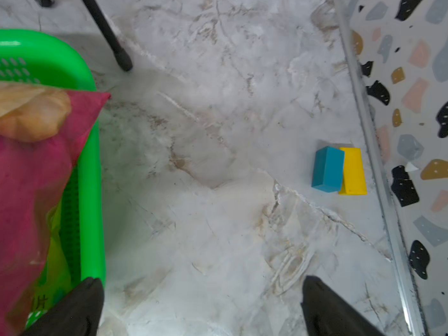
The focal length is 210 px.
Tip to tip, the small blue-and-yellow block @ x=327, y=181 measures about 0.054 meters.
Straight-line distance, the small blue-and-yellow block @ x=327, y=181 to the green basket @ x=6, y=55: 0.359 meters.
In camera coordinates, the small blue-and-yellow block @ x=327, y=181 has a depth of 0.267 meters.
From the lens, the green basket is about 0.194 meters away.
